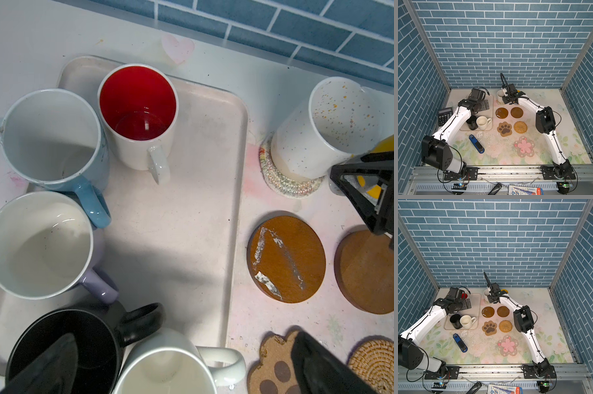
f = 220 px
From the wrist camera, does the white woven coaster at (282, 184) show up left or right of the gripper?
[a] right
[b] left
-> [a]
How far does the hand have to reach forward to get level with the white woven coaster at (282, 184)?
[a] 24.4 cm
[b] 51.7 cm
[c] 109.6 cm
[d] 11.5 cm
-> [a]
